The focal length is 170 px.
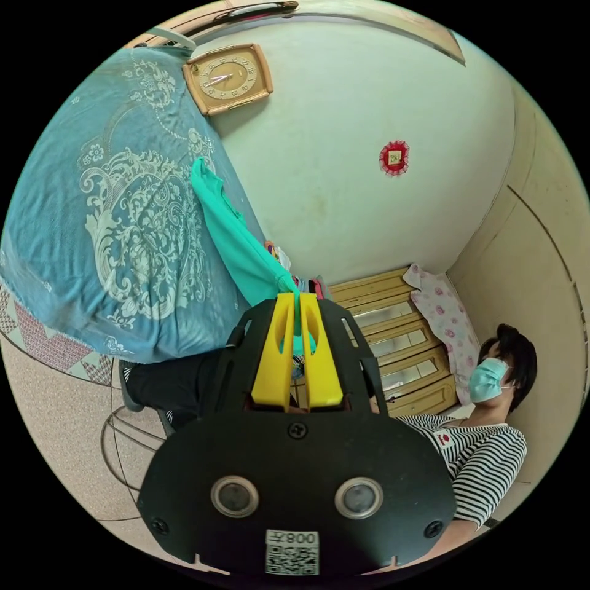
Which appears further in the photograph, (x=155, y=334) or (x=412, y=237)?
(x=412, y=237)

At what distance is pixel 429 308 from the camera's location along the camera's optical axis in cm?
205.8

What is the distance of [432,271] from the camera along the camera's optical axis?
2.830 metres

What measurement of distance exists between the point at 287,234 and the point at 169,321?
1.522m

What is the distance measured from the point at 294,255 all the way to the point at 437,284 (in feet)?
7.632

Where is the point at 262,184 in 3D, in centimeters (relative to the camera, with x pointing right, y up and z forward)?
(-27.7, 89.3, 116.2)

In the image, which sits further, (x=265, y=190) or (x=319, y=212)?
(x=319, y=212)

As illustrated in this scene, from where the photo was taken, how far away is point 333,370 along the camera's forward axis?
7.2 centimetres

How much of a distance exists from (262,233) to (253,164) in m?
0.640

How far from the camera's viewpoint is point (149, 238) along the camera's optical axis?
308 millimetres

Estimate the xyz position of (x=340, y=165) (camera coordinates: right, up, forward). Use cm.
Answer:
(34.0, 105.6, 110.4)

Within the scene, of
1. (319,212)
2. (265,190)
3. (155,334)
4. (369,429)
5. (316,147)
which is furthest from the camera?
(319,212)

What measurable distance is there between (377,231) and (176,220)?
6.472 feet

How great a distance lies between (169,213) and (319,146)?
1160 millimetres

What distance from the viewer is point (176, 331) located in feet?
1.191

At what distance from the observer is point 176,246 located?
408 mm

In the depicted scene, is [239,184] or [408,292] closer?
[239,184]

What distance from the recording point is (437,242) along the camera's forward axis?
6.787ft

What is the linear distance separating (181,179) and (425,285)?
3.015 meters

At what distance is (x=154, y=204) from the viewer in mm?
322

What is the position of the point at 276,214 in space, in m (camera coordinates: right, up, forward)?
(-0.186, 0.761, 1.439)

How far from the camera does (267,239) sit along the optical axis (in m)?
1.682

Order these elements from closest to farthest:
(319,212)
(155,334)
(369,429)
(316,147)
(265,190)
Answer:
(369,429), (155,334), (316,147), (265,190), (319,212)
